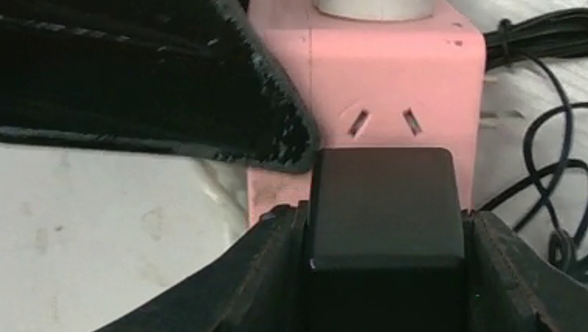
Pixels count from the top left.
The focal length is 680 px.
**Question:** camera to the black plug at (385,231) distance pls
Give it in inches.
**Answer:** 4.8 inches

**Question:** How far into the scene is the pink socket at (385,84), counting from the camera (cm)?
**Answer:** 15.8 centimetres

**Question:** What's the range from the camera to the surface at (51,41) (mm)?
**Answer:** 140 millimetres

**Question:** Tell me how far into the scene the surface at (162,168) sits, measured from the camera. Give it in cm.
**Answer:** 29.6 centimetres

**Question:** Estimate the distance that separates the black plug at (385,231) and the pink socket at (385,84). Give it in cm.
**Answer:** 4.9 centimetres

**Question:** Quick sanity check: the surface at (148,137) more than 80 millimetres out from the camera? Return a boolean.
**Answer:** True

